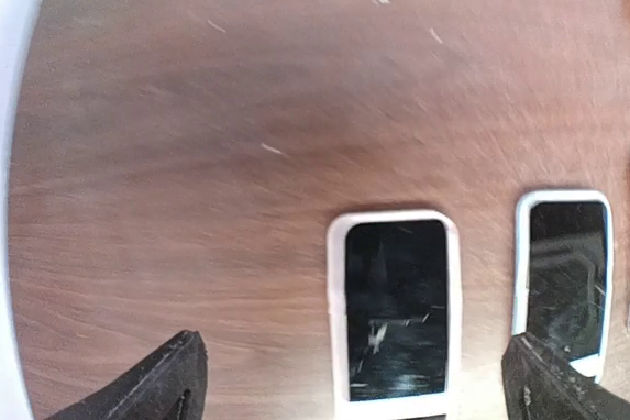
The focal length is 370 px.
The phone located at 563,224: nearer than 100 mm to the end effector's fingertips?
No.
